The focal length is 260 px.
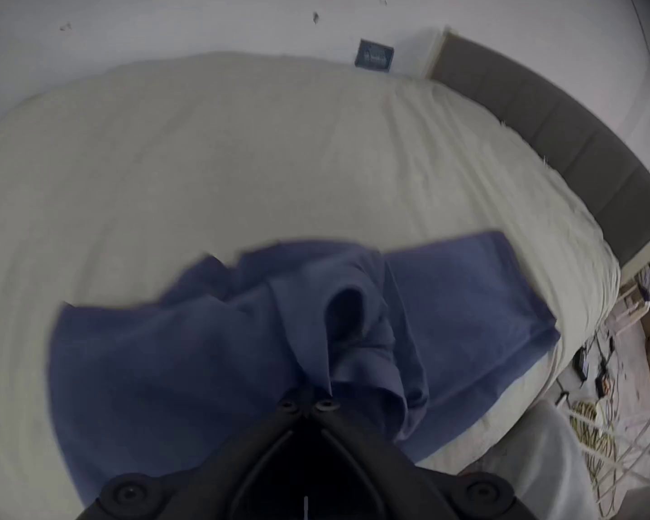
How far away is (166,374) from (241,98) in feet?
1.35

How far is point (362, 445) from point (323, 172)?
0.26 metres

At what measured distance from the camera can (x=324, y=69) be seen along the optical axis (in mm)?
614

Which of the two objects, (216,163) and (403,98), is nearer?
(216,163)

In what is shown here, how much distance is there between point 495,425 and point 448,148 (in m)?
0.43

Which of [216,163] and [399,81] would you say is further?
[399,81]

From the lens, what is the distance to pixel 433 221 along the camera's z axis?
270 mm

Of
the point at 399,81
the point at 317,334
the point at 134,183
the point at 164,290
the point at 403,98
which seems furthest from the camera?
the point at 399,81

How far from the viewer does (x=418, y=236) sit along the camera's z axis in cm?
24.9

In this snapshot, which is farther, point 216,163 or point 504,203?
point 504,203

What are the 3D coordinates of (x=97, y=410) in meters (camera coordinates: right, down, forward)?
(-0.129, 0.084, 0.090)

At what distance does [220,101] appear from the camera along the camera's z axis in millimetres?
341

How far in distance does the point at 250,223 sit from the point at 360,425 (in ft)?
0.56

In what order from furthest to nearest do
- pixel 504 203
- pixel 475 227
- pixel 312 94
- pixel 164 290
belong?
pixel 312 94 → pixel 504 203 → pixel 475 227 → pixel 164 290

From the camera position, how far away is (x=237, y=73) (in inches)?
18.16

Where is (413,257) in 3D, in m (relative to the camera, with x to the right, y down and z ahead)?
(0.079, -0.003, 0.222)

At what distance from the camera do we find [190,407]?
0.356 feet

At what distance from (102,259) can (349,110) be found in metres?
0.42

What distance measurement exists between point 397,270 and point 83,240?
10.52 inches

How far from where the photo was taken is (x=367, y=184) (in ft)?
0.91

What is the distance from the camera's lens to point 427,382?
0.16 meters

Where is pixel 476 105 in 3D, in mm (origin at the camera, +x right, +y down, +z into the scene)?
(585, -599, 770)

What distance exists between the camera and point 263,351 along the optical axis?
113mm
